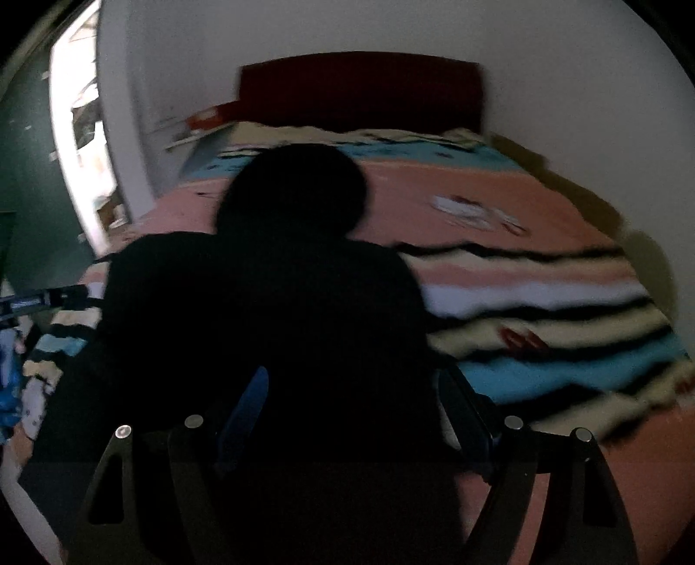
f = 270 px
> Which is farther away in this picture, the spot at pixel (466, 286) or the spot at pixel (355, 70)?
The spot at pixel (355, 70) is deeper.
> how far away is the spot at pixel (213, 167) from the camera in this shot
Around 1051 millimetres.
> please estimate depth for the spot at pixel (455, 131)
1240 millimetres.
